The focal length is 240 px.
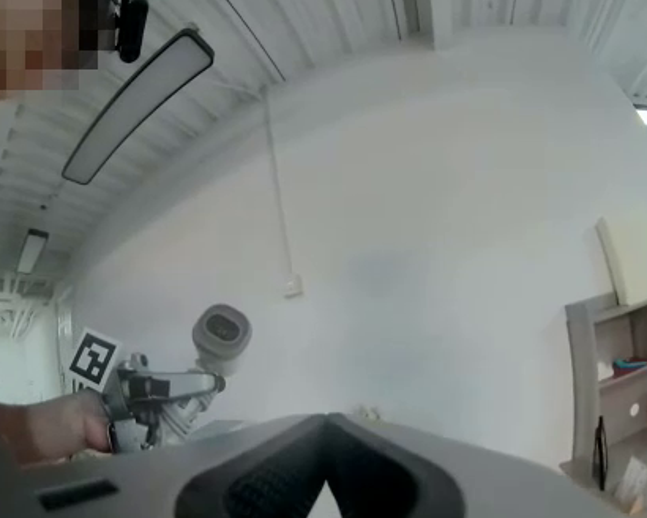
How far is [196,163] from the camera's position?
1.462 metres

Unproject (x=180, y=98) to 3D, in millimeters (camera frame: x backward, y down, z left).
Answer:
(-1267, -1041, 884)

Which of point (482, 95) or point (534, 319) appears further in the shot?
point (482, 95)

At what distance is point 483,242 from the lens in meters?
0.788

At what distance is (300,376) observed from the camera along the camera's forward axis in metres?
0.904

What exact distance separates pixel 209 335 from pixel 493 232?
3.112 feet

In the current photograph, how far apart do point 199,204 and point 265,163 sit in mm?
486

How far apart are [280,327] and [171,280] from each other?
829 millimetres

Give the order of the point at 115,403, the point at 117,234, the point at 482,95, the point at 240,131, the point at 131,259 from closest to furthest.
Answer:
the point at 115,403 → the point at 482,95 → the point at 240,131 → the point at 131,259 → the point at 117,234

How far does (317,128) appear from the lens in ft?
3.809

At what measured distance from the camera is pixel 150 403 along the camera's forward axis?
0.682 ft

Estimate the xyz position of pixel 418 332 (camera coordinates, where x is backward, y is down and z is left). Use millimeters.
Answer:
(-796, 258, -347)

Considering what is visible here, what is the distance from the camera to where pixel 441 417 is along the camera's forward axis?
0.689 m

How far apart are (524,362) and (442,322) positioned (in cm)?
34.1

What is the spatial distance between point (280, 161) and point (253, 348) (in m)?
0.926

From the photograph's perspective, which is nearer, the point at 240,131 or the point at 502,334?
the point at 502,334

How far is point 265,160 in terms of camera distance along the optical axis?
1232 mm

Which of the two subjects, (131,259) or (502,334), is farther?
(131,259)

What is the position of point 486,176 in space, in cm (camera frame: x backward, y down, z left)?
(-83.4, -34.6, -64.0)

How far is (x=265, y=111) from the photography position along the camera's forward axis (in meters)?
1.336

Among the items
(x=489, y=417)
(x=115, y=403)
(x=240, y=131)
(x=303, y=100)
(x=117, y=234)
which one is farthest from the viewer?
(x=117, y=234)

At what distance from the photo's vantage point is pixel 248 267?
111.2cm

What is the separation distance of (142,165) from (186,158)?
51.8 cm
